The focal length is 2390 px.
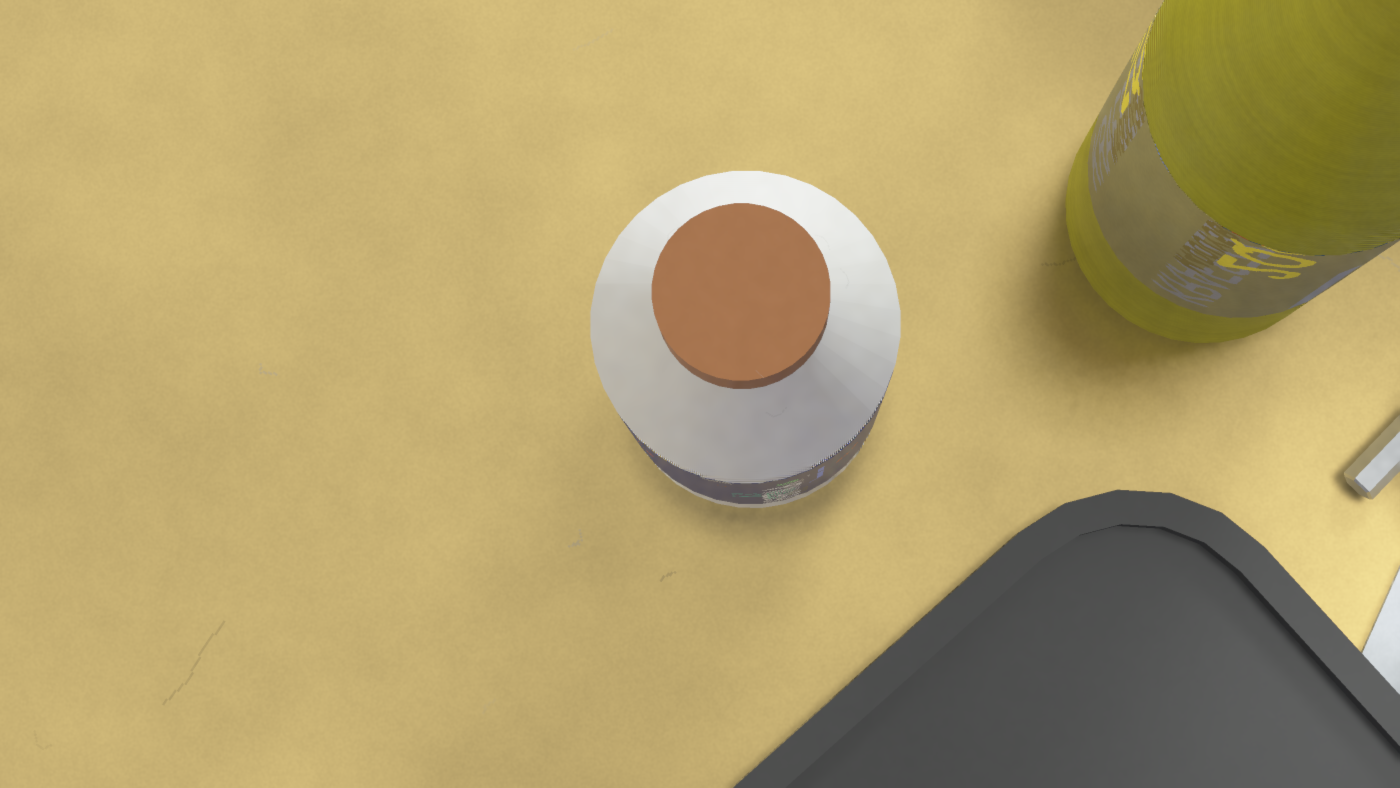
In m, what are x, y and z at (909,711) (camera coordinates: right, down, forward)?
(0.045, 0.068, 0.511)

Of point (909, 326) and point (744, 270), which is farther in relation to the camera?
point (909, 326)

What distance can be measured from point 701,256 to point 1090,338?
15.0cm

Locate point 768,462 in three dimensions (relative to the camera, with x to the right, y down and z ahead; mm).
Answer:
(12, 12, 431)

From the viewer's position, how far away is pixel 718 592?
1.707 feet

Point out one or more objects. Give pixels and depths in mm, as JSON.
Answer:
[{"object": "bottle", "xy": [746, 336], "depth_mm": 398}]

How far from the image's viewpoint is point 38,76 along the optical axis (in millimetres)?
538

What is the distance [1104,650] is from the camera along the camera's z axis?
1.677ft

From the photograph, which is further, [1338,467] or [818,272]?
[1338,467]

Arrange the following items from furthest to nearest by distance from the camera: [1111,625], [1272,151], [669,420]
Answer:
[1111,625]
[669,420]
[1272,151]

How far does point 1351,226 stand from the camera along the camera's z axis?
15.10 inches

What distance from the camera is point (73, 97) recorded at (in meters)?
0.54

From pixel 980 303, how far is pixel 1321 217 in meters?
0.15

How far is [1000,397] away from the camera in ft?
1.71

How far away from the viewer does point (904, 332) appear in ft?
1.72

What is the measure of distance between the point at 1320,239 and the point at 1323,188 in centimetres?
2.0

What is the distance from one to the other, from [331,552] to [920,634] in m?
0.13

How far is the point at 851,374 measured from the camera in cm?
42.5
